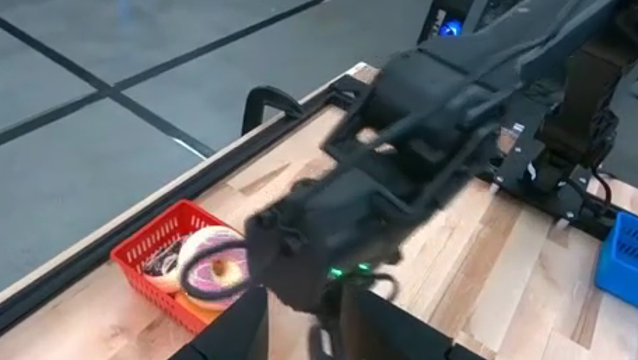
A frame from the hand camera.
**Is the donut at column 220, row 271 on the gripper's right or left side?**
Left.

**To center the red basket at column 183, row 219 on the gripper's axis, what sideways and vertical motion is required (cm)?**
Left 10.9 centimeters and down 11.7 centimeters.

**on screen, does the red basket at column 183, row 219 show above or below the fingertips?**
Above.

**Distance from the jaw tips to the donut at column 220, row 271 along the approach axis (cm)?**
31.0 centimeters.

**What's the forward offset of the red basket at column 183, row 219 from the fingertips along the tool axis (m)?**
0.394 meters.

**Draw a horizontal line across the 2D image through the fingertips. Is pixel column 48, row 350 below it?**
Yes.

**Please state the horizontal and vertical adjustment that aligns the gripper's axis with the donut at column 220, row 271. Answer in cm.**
Left 5.9 centimeters and down 14.2 centimeters.

